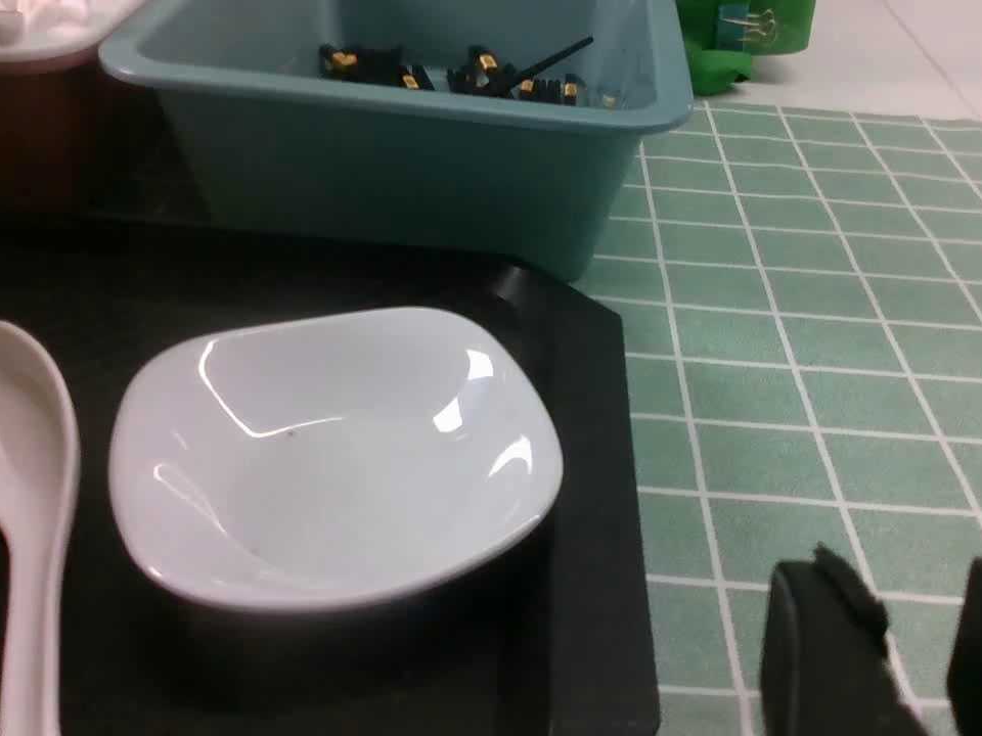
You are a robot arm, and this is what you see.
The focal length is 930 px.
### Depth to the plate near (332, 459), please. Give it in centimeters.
about 31.3 cm

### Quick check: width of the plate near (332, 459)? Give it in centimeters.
about 13.0 cm

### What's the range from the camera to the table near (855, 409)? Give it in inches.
about 14.7 in

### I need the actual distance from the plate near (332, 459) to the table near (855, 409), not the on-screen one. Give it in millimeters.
about 205 mm

